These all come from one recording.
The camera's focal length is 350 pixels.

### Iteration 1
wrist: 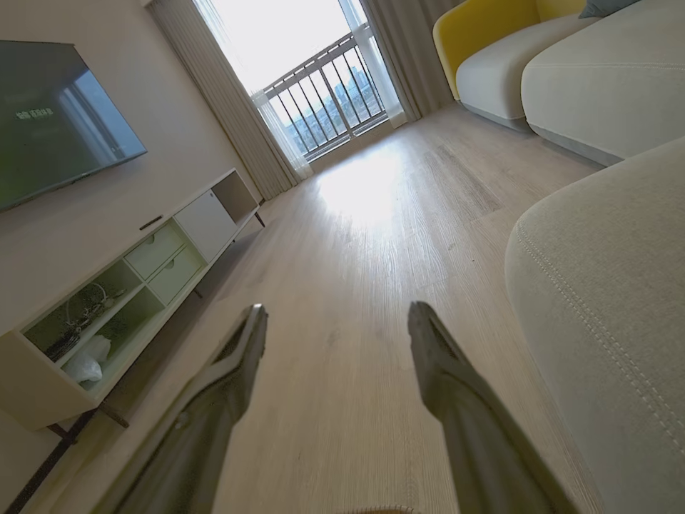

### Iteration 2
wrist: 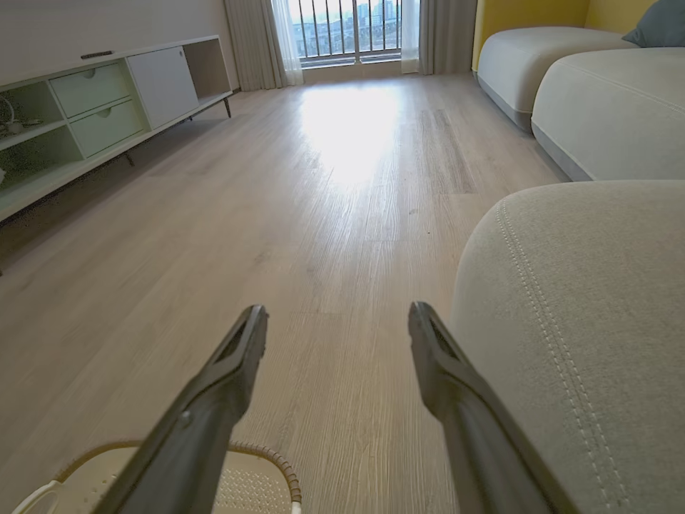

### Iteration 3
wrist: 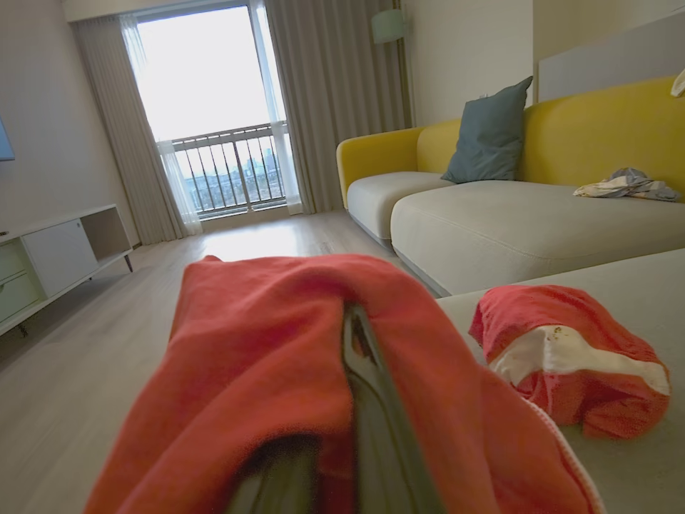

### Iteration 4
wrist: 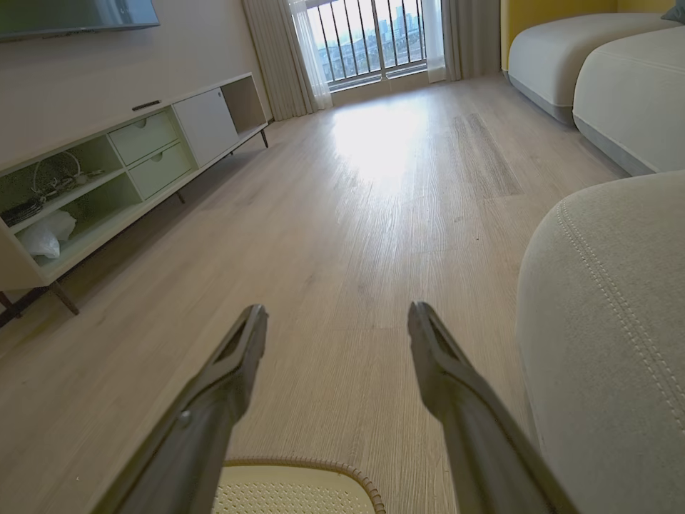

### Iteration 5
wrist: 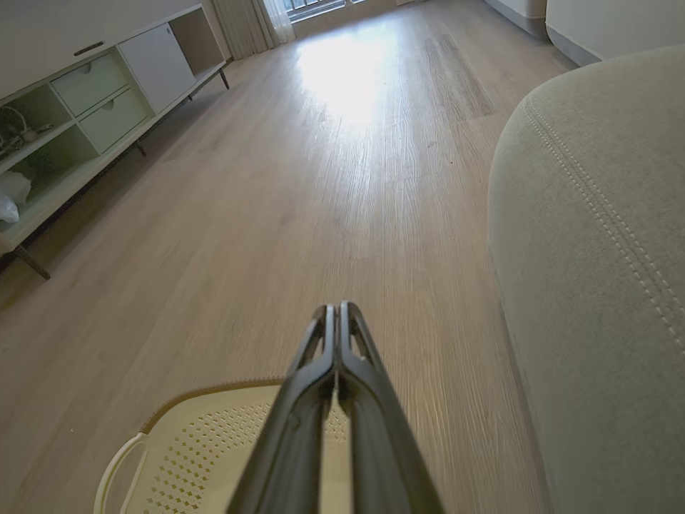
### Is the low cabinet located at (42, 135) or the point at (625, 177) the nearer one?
point at (625, 177)

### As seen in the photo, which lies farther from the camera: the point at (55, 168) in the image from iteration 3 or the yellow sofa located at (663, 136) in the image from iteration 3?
point at (55, 168) in the image from iteration 3

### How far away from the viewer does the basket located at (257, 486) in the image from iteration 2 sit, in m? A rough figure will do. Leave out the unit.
0.4

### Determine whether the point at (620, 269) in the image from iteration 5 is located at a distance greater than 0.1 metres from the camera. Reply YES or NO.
YES

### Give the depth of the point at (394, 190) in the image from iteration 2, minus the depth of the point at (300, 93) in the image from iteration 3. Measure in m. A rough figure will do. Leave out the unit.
-2.2

